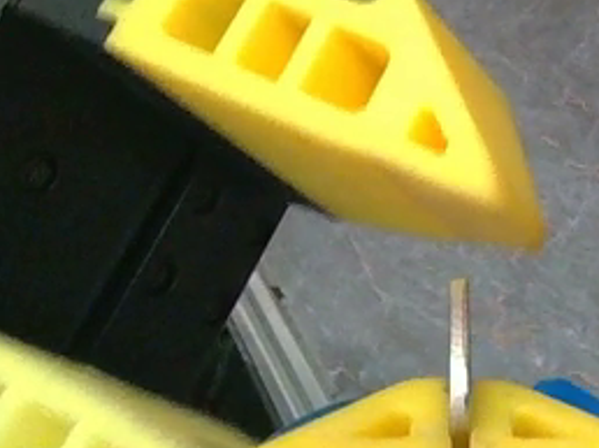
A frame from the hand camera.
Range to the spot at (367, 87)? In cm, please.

12.2 centimetres

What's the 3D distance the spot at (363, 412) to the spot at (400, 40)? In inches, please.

1.9 inches

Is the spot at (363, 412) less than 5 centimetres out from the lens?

No

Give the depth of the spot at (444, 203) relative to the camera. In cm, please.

11.4 centimetres

